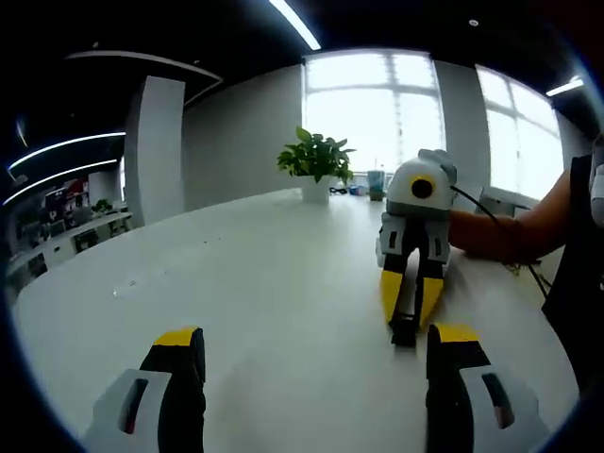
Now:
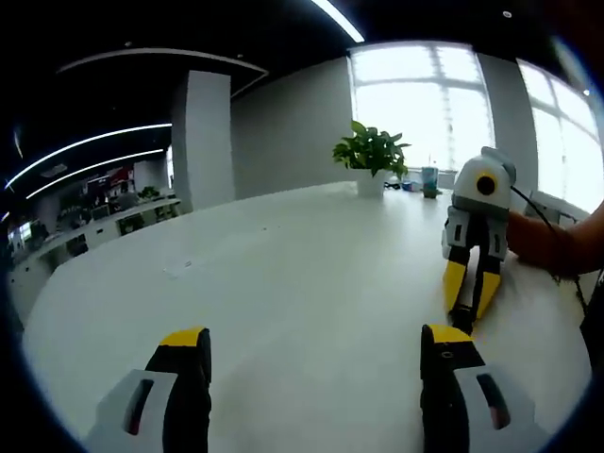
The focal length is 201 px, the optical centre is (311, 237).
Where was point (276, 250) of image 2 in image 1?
[216, 262]
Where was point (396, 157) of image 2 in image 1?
[341, 162]
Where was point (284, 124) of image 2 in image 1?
[234, 132]
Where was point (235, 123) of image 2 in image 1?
[186, 131]
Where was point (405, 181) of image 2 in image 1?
[351, 186]
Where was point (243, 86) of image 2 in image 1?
[196, 93]
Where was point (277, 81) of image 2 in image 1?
[230, 89]
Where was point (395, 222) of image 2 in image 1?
[338, 227]
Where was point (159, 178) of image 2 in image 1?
[112, 191]
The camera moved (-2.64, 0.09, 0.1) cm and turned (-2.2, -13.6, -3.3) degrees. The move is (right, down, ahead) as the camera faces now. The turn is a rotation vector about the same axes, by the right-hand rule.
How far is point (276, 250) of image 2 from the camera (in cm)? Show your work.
Match in image 1: (216, 262)
Lens distortion: too large to triangulate
Depth by eye ≈ 34.5 cm
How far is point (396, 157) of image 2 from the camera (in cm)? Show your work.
Match in image 1: (341, 162)
Lens distortion: too large to triangulate
Depth by eye ≈ 83.1 cm
